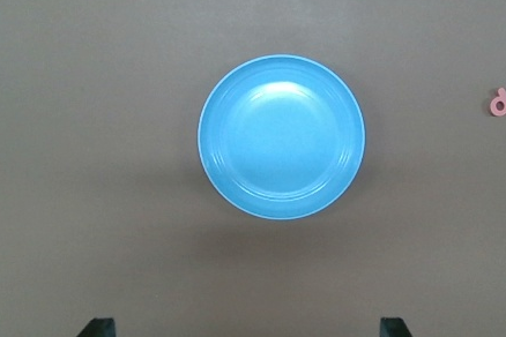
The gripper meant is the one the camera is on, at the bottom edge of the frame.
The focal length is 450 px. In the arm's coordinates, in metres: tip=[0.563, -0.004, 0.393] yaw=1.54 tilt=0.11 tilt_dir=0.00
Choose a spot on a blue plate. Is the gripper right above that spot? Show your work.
Blue plate: pixel (282, 136)
Going straight down, the gripper lands at: (267, 144)
Error right in the picture ≈ 0.018 m
Error up in the picture ≈ 0.010 m
Picture right, in the arm's axes = (cos(yaw), sin(yaw)) = (cos(1.54), sin(1.54)) = (0.031, 1.000)
Picture up, in the arm's axes = (-sin(yaw), cos(yaw)) = (-1.000, 0.031)
Move = error right * picture right + error up * picture up = 0.018 * (0.031, 1.000) + 0.010 * (-1.000, 0.031) = (-0.009, 0.018) m
New position = tip + move = (0.563, -0.004) + (-0.009, 0.018) = (0.554, 0.014) m
Distance to move = sqrt((-0.009)^2 + 0.018^2) = 0.02012 m
Lined up (within 0.02 m)? 0.02012 >= 0.02, so no
